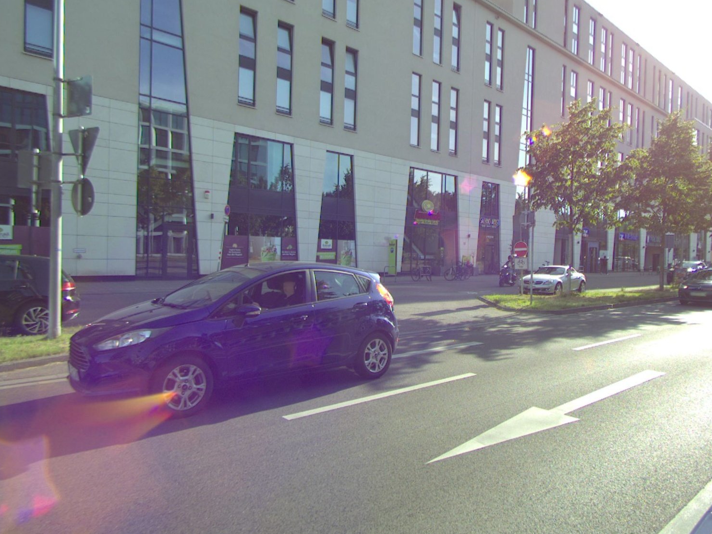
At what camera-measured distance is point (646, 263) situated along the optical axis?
57.3 meters

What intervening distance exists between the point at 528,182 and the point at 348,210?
12.1 metres

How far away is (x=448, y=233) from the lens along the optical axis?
35530 millimetres

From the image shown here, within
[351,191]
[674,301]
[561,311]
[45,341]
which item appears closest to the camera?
[45,341]

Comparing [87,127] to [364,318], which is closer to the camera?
[364,318]

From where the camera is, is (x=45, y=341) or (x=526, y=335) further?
(x=526, y=335)

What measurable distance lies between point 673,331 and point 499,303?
5644mm

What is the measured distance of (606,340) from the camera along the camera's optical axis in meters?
9.18

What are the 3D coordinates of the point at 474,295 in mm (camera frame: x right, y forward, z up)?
(4928, 19968, -1145)

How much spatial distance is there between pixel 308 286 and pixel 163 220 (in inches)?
670

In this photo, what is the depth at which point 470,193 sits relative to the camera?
1366 inches

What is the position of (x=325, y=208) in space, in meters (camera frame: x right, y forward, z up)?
(-1.70, 26.54, 3.16)

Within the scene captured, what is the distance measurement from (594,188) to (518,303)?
482 cm

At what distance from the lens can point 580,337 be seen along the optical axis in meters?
9.58

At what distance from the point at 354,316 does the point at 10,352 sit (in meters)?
4.73

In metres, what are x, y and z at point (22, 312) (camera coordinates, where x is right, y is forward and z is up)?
(-5.82, 8.32, -0.77)

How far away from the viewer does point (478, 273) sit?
34409 millimetres

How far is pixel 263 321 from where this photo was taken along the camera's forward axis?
501 centimetres

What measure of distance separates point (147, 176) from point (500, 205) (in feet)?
86.9

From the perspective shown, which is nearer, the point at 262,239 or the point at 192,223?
the point at 192,223

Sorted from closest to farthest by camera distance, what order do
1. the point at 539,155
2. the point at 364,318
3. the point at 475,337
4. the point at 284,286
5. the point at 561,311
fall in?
1. the point at 364,318
2. the point at 284,286
3. the point at 475,337
4. the point at 561,311
5. the point at 539,155

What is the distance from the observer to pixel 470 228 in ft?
114

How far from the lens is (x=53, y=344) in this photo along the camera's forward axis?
7.16 meters
